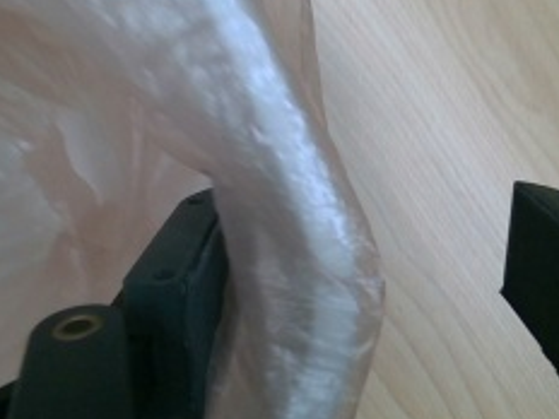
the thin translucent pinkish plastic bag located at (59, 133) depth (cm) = 22
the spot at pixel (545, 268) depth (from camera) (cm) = 9
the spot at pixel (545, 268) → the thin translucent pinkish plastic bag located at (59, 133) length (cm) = 20
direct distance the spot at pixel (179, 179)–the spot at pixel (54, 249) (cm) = 6
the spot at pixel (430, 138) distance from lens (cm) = 24
